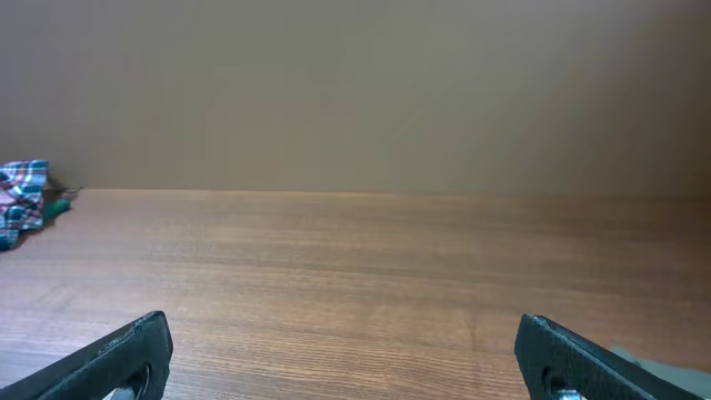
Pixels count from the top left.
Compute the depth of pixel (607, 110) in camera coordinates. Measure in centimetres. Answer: Somewhere near 51.6 centimetres.
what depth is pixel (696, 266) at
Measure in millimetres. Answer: 407 millimetres, roughly.
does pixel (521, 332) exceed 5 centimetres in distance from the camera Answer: yes
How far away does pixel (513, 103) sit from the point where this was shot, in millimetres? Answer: It's roughly 533 millimetres from the lens.
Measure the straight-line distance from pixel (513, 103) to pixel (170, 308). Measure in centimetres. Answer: Looks like 52.8 centimetres.
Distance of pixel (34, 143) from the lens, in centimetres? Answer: Roughly 69.2 centimetres from the viewpoint.
